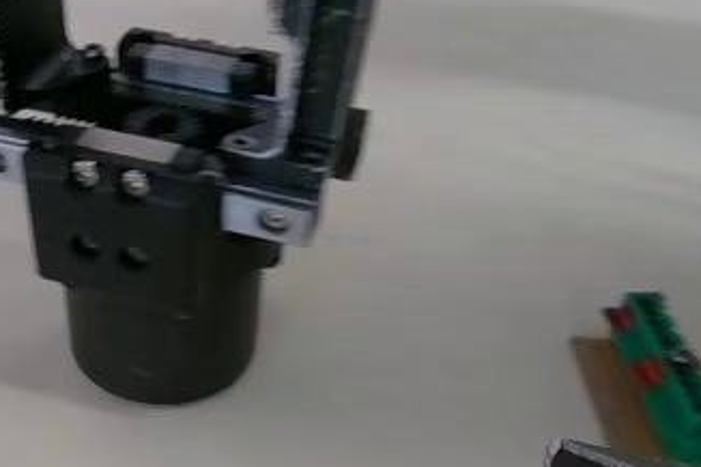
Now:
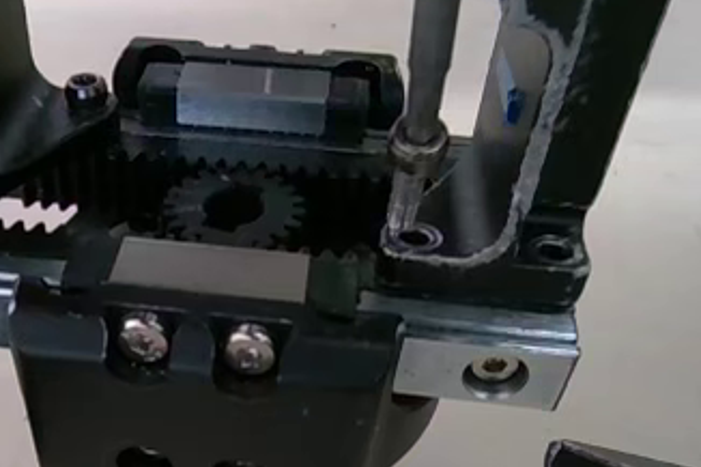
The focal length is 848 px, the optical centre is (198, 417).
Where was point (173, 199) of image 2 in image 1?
[130, 117]
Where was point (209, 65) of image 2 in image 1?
[170, 47]
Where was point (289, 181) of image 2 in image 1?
[198, 116]
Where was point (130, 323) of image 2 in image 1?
[77, 163]
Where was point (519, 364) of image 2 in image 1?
[289, 219]
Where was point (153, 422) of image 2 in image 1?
[88, 224]
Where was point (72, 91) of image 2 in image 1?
[84, 52]
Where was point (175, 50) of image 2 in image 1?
[151, 36]
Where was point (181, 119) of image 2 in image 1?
[147, 76]
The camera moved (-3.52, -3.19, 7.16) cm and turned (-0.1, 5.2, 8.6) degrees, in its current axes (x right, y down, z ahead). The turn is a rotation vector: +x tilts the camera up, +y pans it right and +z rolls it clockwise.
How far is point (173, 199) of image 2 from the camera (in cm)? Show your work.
Match in image 1: (130, 117)
Lens distortion: small
Corrected for the turn = (130, 117) rotated by (0.1, -5.2, -8.6) degrees = (7, 131)
Parallax in x = 7 - 173 = -166 px
Pixels from centre = 7 - 198 = -191 px
Depth = (focal length · move right - pixels from centre · move ahead) / parallax = (848 · (-3.52) - (-191) · 7.16) / (-166) = (-2984.96 - (-1367.56)) / (-166) = -1617.4 / (-166) = 9.7 cm
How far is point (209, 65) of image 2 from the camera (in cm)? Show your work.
Match in image 1: (170, 47)
Lens distortion: small
Corrected for the turn = (170, 47) rotated by (0.1, -5.2, -8.6) degrees = (37, 56)
Parallax in x = 37 - 209 = -172 px
Pixels from centre = 37 - 198 = -161 px
Depth = (focal length · move right - pixels from centre · move ahead) / parallax = (848 · (-3.52) - (-161) · 7.16) / (-172) = (-2984.96 - (-1152.76)) / (-172) = -1832.2 / (-172) = 10.7 cm
